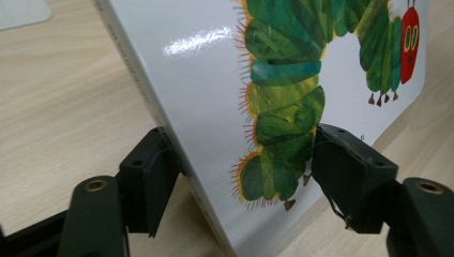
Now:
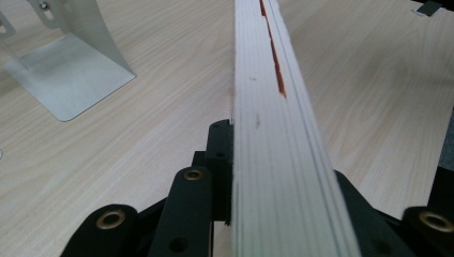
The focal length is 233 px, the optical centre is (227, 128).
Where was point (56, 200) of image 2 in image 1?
[110, 78]
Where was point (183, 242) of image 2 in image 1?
on the gripper
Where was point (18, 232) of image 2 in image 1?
[66, 96]
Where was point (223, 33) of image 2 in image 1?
out of view
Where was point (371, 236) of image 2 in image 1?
on the gripper
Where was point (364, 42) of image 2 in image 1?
[439, 39]
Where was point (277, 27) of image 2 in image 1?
out of view
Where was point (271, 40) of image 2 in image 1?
out of view
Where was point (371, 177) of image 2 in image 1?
[438, 160]
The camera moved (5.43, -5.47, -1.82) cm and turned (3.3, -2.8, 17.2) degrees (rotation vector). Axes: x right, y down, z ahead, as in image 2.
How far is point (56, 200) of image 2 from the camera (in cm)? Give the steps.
In image 1: (110, 78)
Lens distortion: small
Corrected for the turn = (110, 78) rotated by (-3.3, 2.8, -17.2) degrees = (117, 127)
Disparity in y = 127 - 200 = -73 px
Pixels from centre = 127 - 128 = -1 px
Depth = (focal length * move down - pixels from centre * move ahead) / disparity = (233 * (-5.47) - (-1) * (-1.82)) / (-73) = (-1274.51 - 1.82) / (-73) = -1276.33 / (-73) = 17.5 cm
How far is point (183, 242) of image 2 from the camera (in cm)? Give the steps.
In image 1: it moves with the camera, so can't triangulate
Estimated depth: about 5.5 cm
